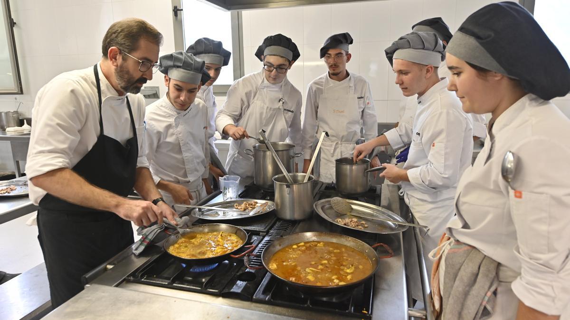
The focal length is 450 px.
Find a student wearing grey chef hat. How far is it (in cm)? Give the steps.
Location: (427, 141)
Edges: (420, 31), (420, 297)
Apparent size = 297 - 31 = 266 px
Actual size ≈ 119.4 cm
Depth = focal length · actual size / apparent size = 450 · 119.4 / 266 = 202.0 cm
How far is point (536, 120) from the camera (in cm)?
110.4
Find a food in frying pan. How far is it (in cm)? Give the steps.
Location: (320, 264)
Edges: (269, 262), (371, 265)
Apparent size = √((371 - 269)² + (265 - 262)²) = 102 px
Actual size ≈ 32.5 cm
Depth = focal length · actual size / apparent size = 450 · 32.5 / 102 = 143.4 cm
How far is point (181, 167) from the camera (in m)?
2.402
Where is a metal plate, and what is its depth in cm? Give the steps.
Location: (362, 210)
Edges: (313, 205), (406, 226)
Apparent size = √((406 - 313)² + (226 - 205)²) = 95 px
Actual size ≈ 38.9 cm
Depth = focal length · actual size / apparent size = 450 · 38.9 / 95 = 184.3 cm
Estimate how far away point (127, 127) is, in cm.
184.0
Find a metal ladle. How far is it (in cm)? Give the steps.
Location: (347, 210)
Edges: (330, 203), (428, 229)
Apparent size = √((428 - 330)² + (229 - 203)²) = 101 px
Actual size ≈ 41.2 cm
Depth = focal length · actual size / apparent size = 450 · 41.2 / 101 = 183.6 cm
